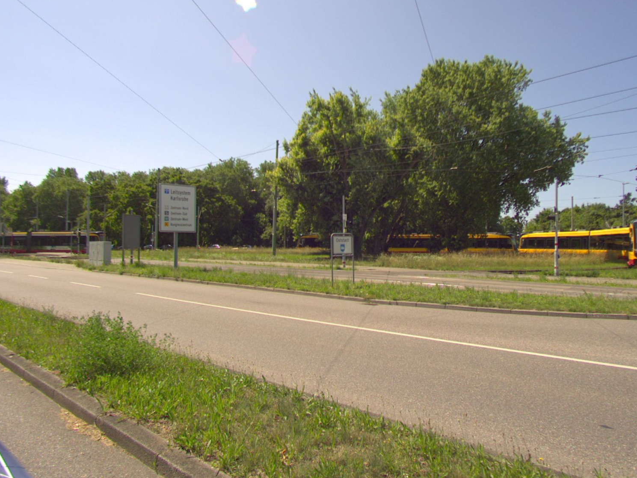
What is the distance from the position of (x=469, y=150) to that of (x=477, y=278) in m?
24.0

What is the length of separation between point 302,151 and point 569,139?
2288cm

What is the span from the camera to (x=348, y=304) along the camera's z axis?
39.5 feet

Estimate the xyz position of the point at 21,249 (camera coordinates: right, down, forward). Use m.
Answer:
(-46.97, 1.55, 69.17)

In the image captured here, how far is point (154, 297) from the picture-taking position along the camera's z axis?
13272 millimetres

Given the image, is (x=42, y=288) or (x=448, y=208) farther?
(x=448, y=208)

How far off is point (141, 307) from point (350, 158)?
25332 mm

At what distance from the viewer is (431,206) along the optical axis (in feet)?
176

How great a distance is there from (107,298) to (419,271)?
57.6 ft

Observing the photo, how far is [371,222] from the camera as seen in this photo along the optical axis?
129ft

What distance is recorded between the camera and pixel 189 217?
22.7 metres

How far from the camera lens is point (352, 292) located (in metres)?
13.0

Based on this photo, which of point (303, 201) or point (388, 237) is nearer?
point (303, 201)

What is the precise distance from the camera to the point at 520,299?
420 inches

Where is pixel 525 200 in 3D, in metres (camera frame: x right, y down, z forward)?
(17.72, -3.23, 35.84)

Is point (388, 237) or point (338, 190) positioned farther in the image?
point (388, 237)

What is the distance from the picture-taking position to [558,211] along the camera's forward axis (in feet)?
67.1

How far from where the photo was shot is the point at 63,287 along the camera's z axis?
16289 millimetres

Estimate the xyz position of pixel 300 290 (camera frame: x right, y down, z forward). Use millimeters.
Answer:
(-583, 1669, 14194)

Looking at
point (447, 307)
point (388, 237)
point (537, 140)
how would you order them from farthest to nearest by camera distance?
1. point (388, 237)
2. point (537, 140)
3. point (447, 307)

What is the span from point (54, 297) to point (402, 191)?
1149 inches

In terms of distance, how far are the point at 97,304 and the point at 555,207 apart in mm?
19937

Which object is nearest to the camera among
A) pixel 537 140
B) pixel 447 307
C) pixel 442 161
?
pixel 447 307
